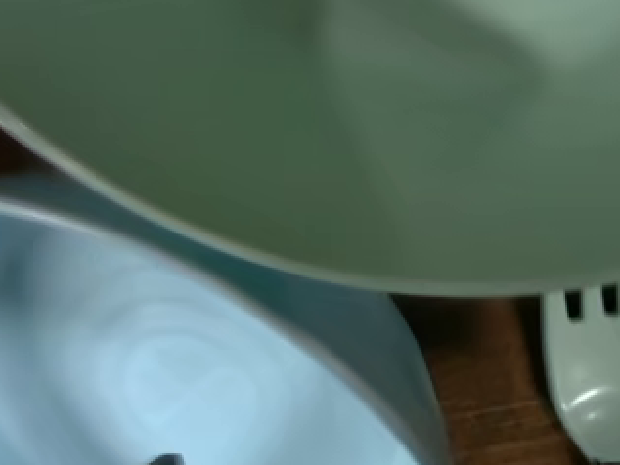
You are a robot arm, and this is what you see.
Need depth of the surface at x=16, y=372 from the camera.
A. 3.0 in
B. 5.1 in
B
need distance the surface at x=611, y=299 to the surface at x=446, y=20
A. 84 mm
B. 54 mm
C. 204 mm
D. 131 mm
B
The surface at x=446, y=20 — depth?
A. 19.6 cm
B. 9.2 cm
B
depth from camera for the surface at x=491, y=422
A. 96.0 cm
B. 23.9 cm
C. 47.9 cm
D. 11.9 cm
D
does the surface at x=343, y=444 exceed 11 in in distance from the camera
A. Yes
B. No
B
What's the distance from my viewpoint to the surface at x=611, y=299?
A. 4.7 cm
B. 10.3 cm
B
